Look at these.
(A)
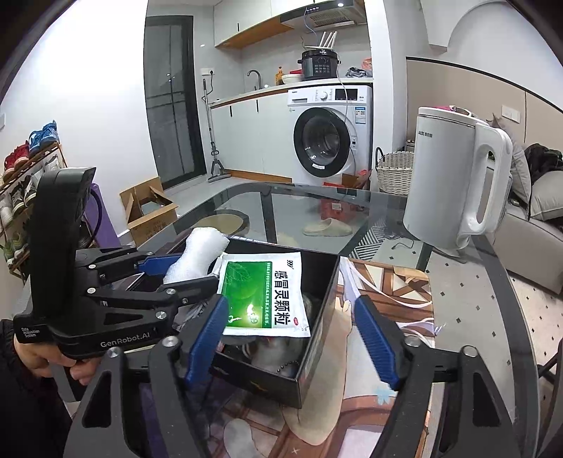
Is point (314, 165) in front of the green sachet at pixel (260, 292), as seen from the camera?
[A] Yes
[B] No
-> [B] No
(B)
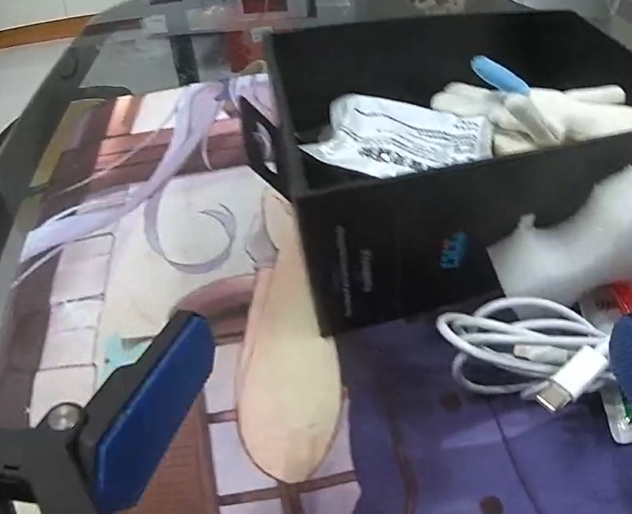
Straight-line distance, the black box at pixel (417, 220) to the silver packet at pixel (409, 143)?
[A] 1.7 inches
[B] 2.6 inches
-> [B] 2.6 inches
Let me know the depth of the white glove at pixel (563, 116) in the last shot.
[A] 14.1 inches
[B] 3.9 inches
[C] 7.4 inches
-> [C] 7.4 inches
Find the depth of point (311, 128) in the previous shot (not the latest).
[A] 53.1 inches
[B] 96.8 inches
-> [A] 53.1 inches
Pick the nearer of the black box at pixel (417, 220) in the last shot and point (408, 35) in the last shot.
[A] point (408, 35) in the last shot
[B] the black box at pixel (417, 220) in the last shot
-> [B] the black box at pixel (417, 220) in the last shot
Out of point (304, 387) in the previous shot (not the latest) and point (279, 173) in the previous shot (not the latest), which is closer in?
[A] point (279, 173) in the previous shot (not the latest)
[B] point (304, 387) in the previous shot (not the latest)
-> [B] point (304, 387) in the previous shot (not the latest)
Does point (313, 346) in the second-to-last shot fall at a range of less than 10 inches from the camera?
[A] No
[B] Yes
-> [B] Yes
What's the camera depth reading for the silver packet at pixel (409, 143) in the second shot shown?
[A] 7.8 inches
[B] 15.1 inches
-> [A] 7.8 inches
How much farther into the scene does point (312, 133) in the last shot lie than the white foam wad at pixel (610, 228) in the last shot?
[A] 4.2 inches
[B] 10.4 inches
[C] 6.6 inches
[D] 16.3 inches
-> [A] 4.2 inches
